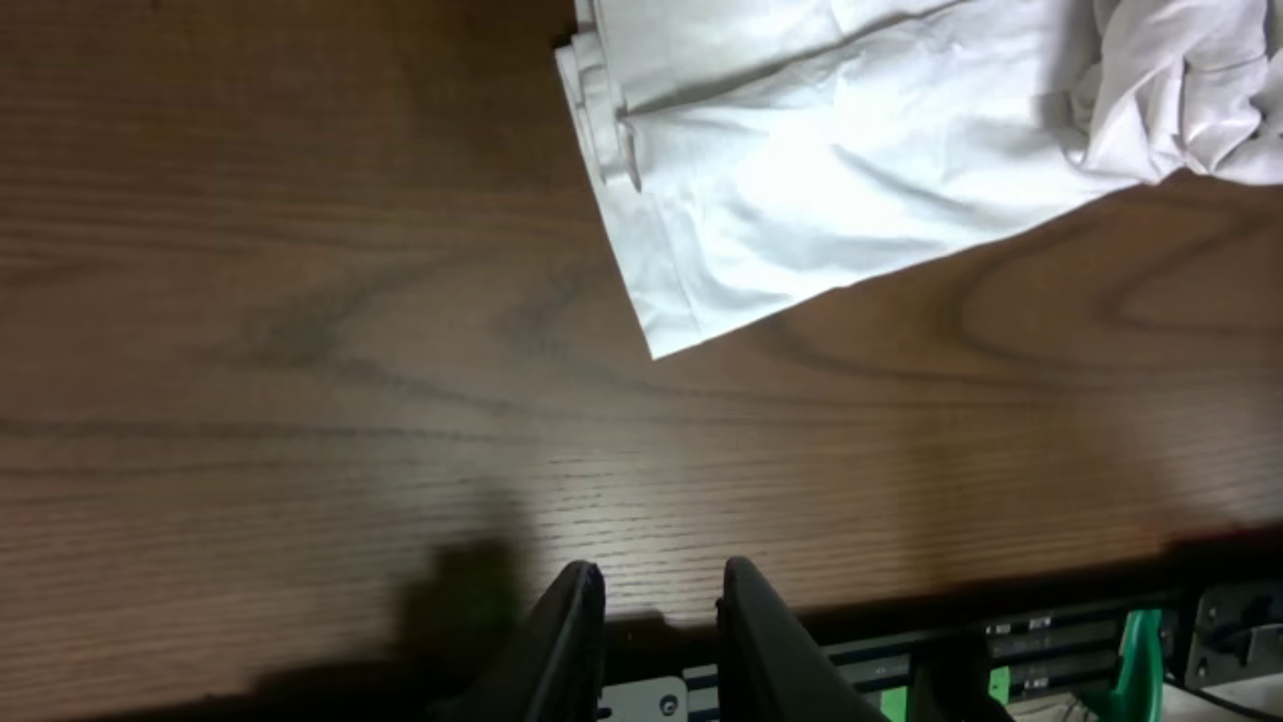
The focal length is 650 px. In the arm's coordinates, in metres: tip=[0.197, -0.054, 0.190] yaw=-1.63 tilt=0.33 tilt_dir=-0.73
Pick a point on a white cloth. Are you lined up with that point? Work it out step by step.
White cloth: pixel (830, 139)
Going straight down, the gripper lands at: (549, 348)
Error right in the picture ≈ 0.116 m
Error up in the picture ≈ 0.090 m
Picture right, in the arm's axes = (cos(yaw), sin(yaw)) = (cos(-1.63), sin(-1.63)) = (-0.059, -0.998)
Picture up, in the arm's axes = (-sin(yaw), cos(yaw)) = (0.998, -0.059)
Move = error right × picture right + error up × picture up = 0.116 × (-0.059, -0.998) + 0.090 × (0.998, -0.059) = (0.083, -0.121) m
New position = tip + move = (0.197, -0.054) + (0.083, -0.121) = (0.280, -0.175) m
Length of the move = √(0.083² + (-0.121)²) = 0.147 m
Lined up (within 0.02 m)? 0.147 ≥ 0.02, so no
